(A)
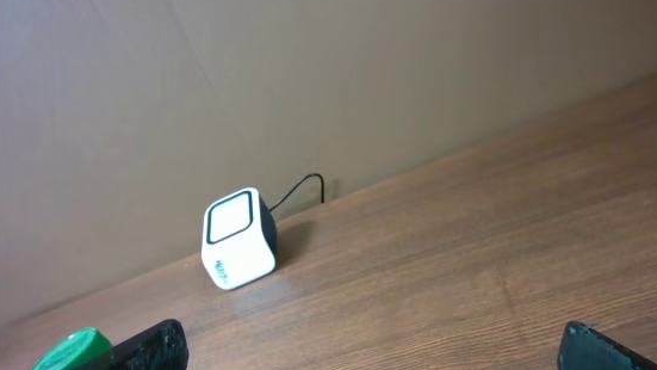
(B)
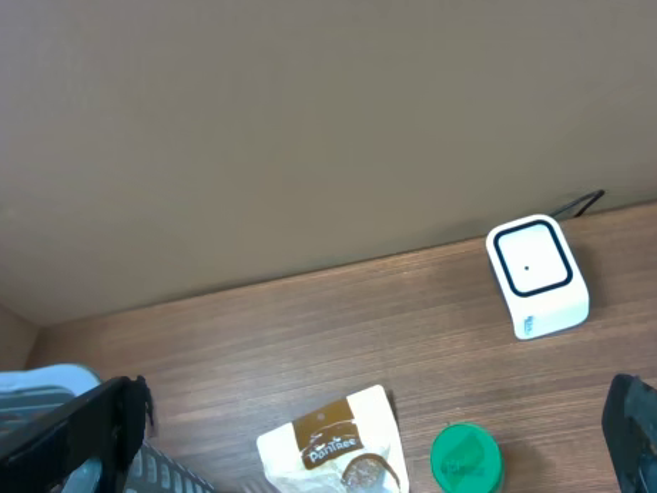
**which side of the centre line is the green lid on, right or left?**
right

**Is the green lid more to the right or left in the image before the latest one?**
left

